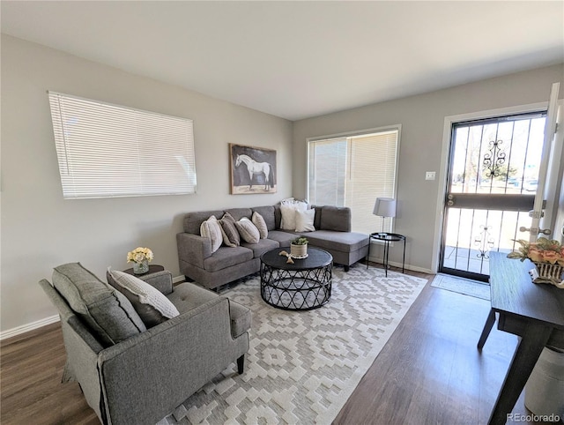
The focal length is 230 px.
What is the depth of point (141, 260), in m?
2.209
